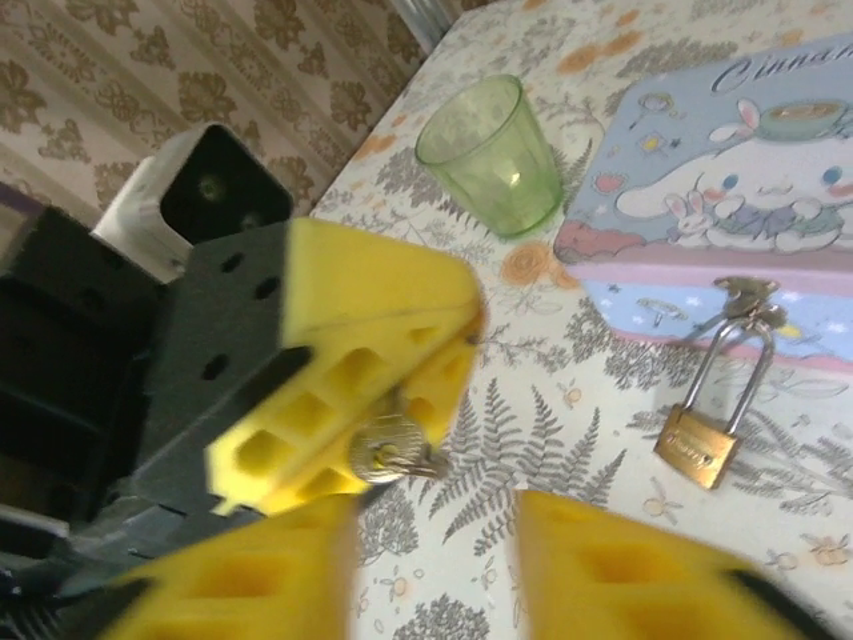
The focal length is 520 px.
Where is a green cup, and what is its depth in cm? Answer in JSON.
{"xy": [484, 147], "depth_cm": 31.7}
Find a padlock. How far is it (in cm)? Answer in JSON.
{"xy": [700, 450], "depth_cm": 22.2}
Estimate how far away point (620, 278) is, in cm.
23.9
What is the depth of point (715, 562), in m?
0.065
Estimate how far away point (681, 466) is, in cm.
22.7
